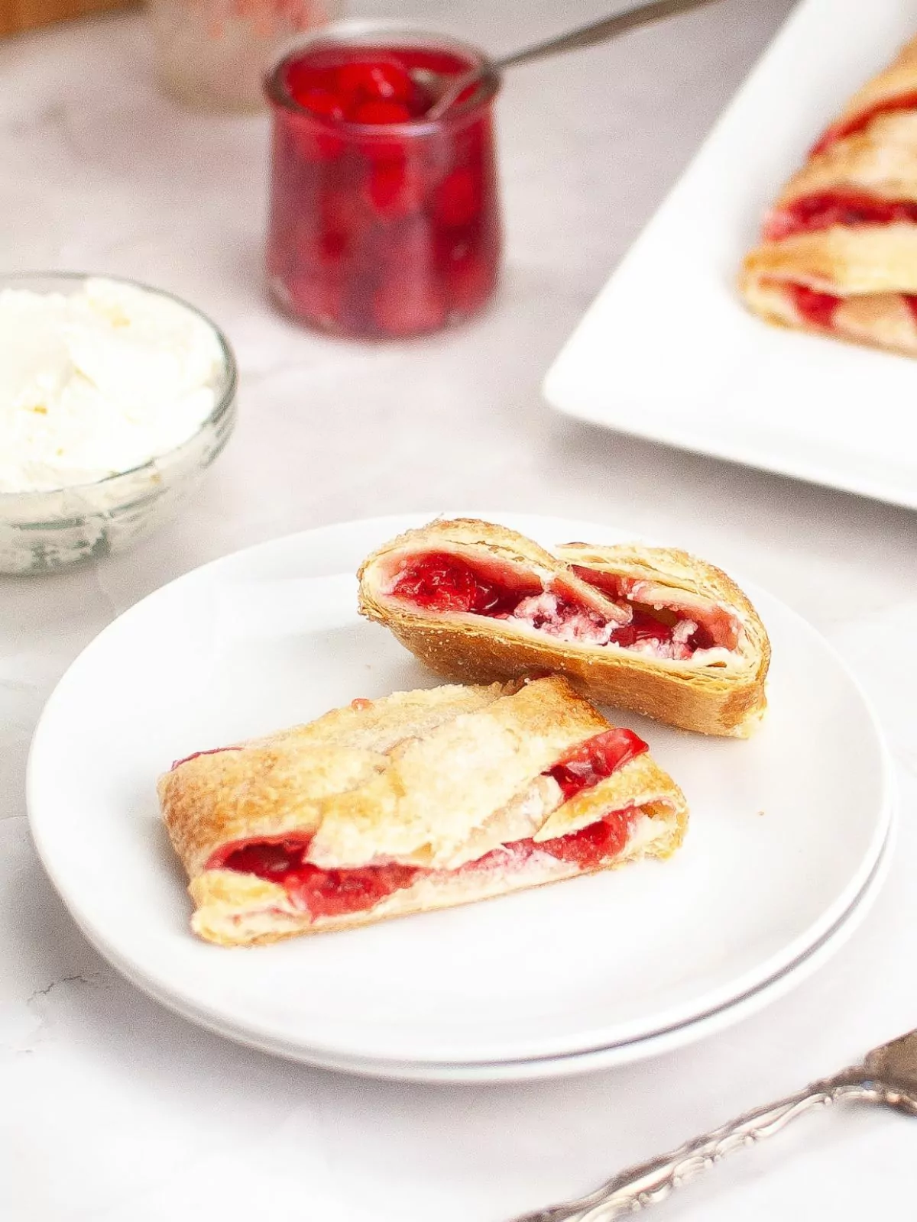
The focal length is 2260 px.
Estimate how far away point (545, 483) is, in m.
0.664
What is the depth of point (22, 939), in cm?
49.9
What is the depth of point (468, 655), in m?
0.538
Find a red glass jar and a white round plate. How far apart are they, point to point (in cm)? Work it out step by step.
Red glass jar: pixel (382, 186), depth ≈ 68.0 cm
White round plate: pixel (474, 955), depth ≈ 47.1 cm
Difference in the image plane ≈ 20.1 cm
Depth difference = 68.0 - 47.1 = 20.9 cm
Straight-line distance = sqrt(difference in the image plane^2 + depth difference^2) = sqrt(20.1^2 + 20.9^2) = 29.0 cm
